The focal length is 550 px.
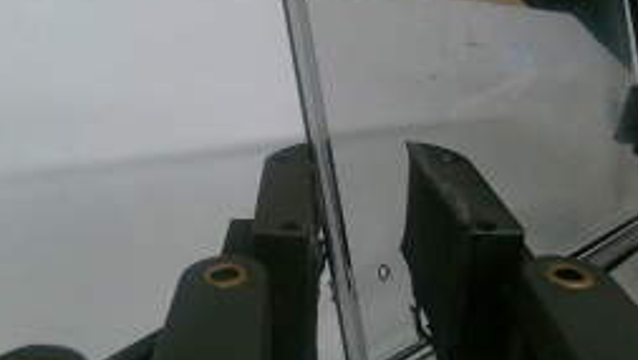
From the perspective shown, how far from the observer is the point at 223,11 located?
9.28 inches

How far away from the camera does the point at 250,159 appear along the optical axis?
185 mm

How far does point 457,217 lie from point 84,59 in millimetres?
143

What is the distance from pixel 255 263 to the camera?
0.073m

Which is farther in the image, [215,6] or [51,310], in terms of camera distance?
[215,6]

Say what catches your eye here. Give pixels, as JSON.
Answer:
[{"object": "lid", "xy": [477, 71]}]

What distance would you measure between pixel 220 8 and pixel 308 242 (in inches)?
7.19

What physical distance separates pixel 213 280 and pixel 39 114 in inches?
4.39

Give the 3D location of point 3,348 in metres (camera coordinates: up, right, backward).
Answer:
(-0.035, -0.066, -0.111)

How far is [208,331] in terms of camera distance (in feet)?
0.198

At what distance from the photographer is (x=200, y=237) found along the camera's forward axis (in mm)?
154

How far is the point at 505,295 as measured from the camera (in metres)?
0.077

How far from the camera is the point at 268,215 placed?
8.1 centimetres

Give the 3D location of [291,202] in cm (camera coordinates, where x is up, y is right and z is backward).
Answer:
(-0.4, -0.4, -8.6)

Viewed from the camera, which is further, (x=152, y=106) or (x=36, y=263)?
(x=152, y=106)

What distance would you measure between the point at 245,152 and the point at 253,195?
1.8cm

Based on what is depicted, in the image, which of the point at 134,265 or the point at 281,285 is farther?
the point at 134,265

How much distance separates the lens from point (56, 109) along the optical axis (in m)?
0.158
